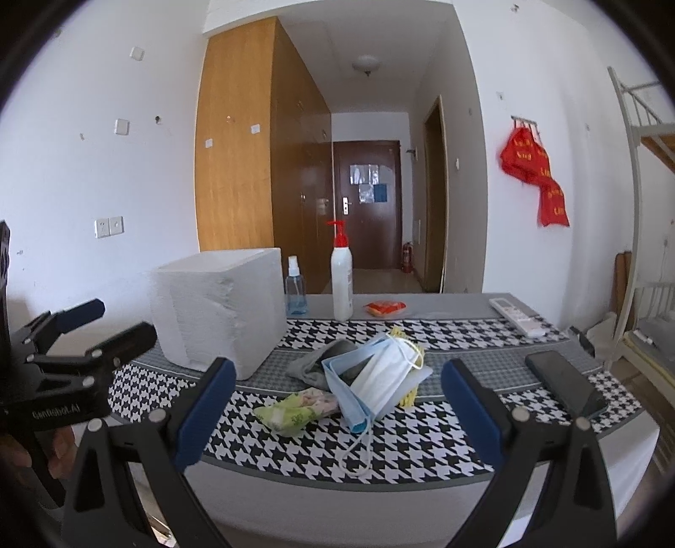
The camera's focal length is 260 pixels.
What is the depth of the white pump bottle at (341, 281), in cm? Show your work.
Real size ≈ 20.1 cm
Endpoints: (338, 219), (344, 321)
Apparent size = √((344 - 338)² + (321 - 219)²) = 102 px
Distance = focal length · real size / apparent size = 260 · 20.1 / 102 = 51.2 cm
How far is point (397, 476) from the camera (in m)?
0.184
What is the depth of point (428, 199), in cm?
264.1
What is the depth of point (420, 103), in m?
2.462
